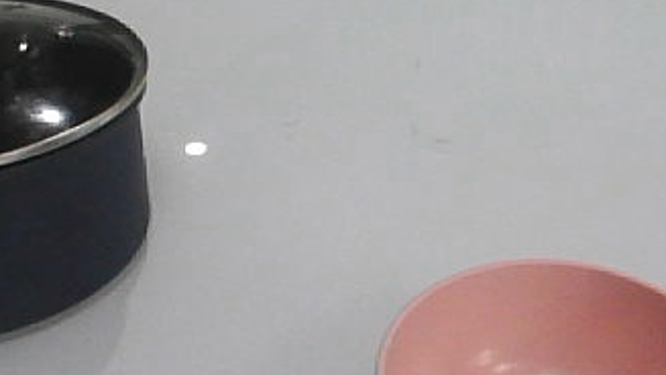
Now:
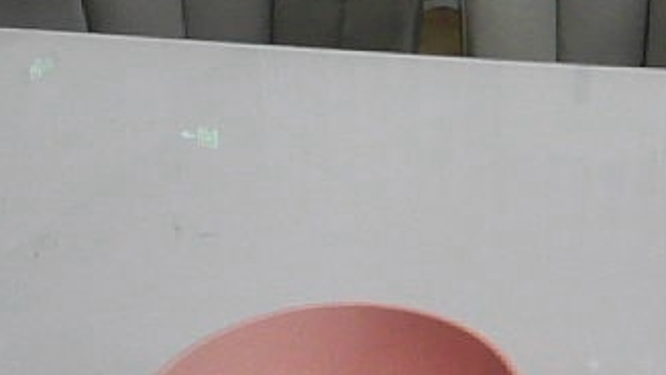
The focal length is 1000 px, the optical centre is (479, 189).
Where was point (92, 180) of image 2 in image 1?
[338, 65]
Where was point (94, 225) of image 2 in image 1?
[339, 115]
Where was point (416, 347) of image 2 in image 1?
[642, 322]
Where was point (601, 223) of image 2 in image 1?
out of view
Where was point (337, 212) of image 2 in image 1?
[565, 137]
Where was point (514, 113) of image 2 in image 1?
out of view
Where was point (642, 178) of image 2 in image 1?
out of view
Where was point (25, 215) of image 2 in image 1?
[278, 94]
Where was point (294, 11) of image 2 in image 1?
out of view
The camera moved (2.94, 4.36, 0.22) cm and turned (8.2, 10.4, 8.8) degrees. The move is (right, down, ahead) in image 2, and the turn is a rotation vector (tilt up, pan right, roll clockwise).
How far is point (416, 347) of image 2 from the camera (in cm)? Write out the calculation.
Same point in image 1: (642, 322)
Lens distortion: small
With the camera's turn undone = (642, 322) rotated by (-8.2, -10.4, -8.8) degrees = (491, 455)
Parallax in y = 455 - 347 = 108 px
Pixels from centre = 455 - 189 = 266 px
Depth = (focal length * move down - pixels from centre * move ahead) / parallax = (1000 * 4.36 - 266 * 0.22) / 108 = (4360 - 58.52) / 108 = 4301.48 / 108 = 39.8 cm
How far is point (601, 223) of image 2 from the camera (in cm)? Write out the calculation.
Same point in image 1: out of view, so can't triangulate
Estimated depth ≈ 61.3 cm
